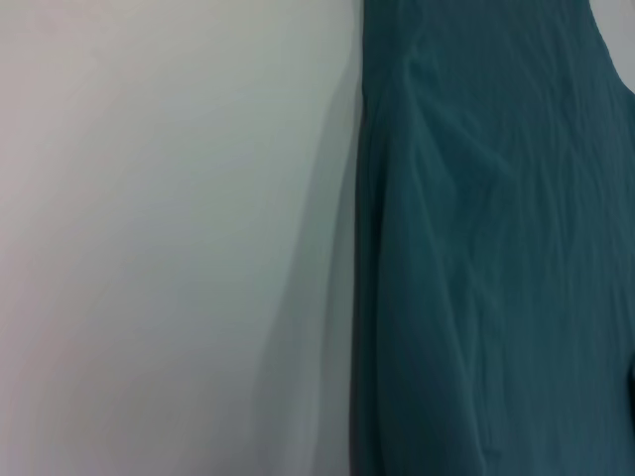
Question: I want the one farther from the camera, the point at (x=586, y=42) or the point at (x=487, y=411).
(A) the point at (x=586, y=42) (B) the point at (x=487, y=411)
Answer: A

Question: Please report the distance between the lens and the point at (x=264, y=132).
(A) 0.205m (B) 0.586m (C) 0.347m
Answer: A

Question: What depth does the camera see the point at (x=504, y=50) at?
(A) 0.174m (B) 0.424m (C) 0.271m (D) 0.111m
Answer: B

